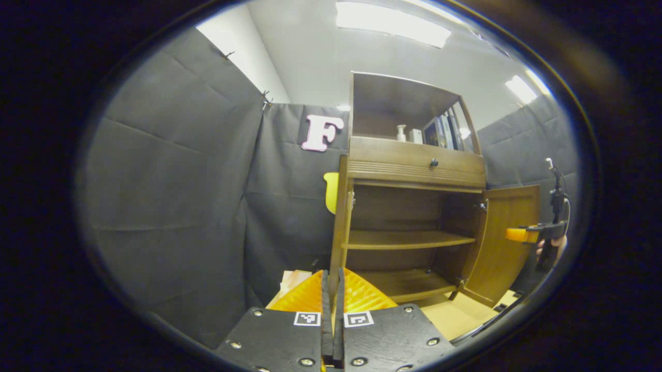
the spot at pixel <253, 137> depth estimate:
103.8 cm
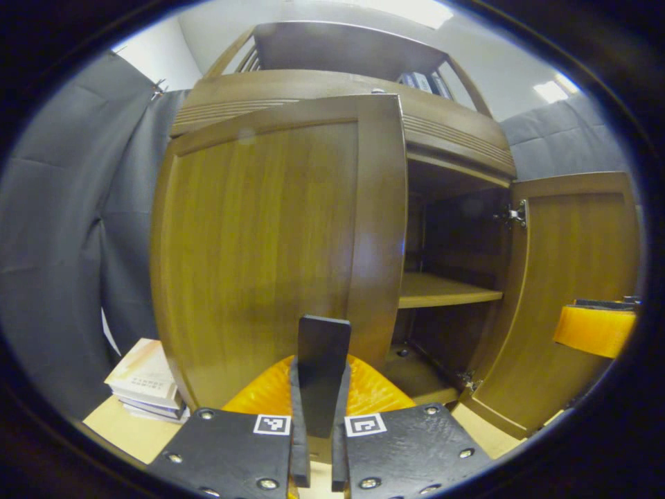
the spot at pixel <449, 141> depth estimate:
27.3 cm
